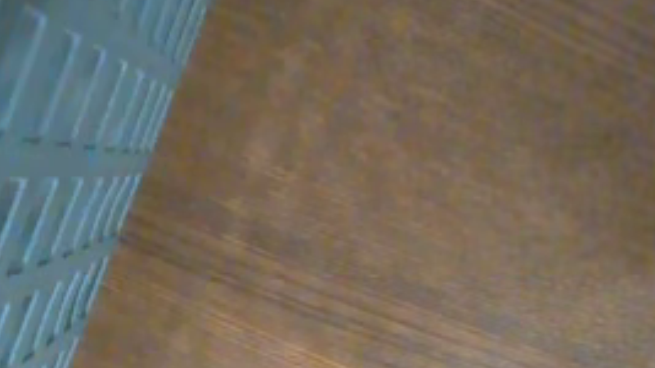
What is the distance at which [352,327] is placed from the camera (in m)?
0.37

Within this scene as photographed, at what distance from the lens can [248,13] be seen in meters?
0.38

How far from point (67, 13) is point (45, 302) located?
0.363 ft

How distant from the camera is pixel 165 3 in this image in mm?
262

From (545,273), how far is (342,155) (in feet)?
0.36

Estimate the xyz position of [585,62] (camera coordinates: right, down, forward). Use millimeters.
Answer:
(119, -56, 368)

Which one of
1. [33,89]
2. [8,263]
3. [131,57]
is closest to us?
[33,89]

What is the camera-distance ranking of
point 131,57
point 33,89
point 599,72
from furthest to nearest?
1. point 599,72
2. point 131,57
3. point 33,89

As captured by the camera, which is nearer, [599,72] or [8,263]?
[8,263]

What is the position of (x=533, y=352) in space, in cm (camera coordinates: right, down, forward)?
(9.7, 7.9, 36.6)

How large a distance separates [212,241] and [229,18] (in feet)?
0.34

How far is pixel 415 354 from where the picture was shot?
0.37 metres

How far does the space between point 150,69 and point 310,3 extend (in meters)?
0.12

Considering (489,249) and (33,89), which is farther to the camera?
(489,249)

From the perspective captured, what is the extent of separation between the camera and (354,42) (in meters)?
0.38

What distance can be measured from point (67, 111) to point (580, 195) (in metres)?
0.24

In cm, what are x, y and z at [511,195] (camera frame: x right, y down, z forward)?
(8.6, 0.5, 36.8)

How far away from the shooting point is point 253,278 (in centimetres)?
37.5

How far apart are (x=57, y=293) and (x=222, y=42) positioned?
0.16m

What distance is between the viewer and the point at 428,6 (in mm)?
373

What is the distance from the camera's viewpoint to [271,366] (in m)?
0.37

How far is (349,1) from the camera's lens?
1.231ft
